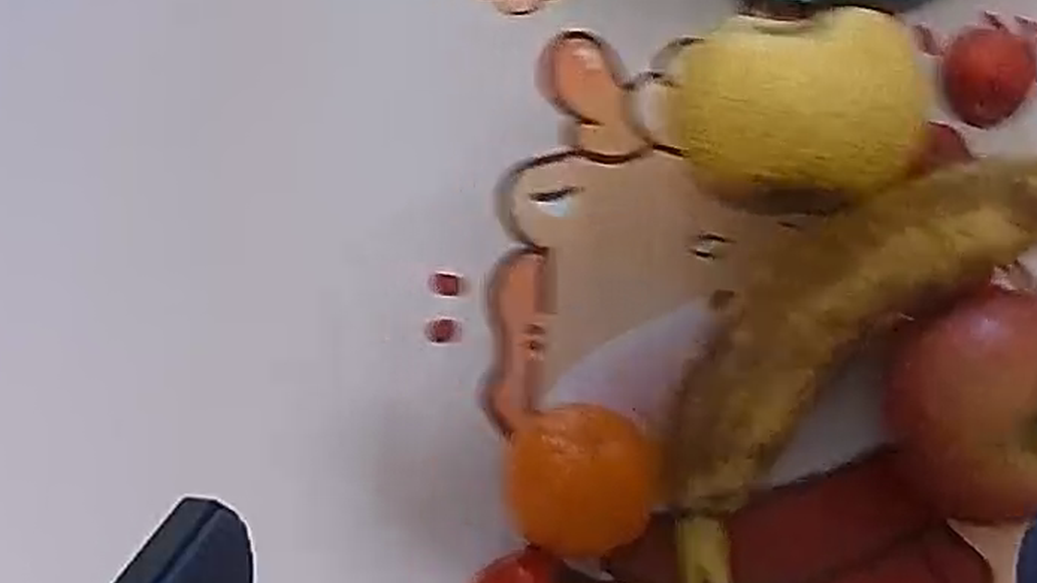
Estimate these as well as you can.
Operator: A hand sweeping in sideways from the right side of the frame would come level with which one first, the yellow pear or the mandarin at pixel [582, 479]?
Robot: the yellow pear
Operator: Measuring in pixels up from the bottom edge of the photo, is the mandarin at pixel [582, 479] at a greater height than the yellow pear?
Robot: no
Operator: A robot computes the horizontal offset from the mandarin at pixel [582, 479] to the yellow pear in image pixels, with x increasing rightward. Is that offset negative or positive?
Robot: positive
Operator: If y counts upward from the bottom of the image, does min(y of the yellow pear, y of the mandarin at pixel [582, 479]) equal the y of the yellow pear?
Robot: no
